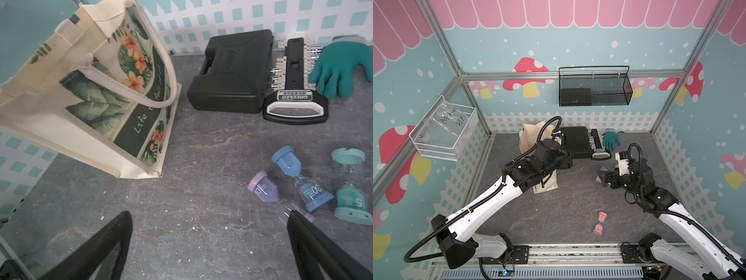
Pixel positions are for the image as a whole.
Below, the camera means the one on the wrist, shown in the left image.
The left/right gap between the gripper fingers and the teal hourglass @ 350,187 measures 208 mm to the right.
Depth-wise, along the approach, the teal hourglass @ 350,187 lies in front of the fingers by 119 mm.
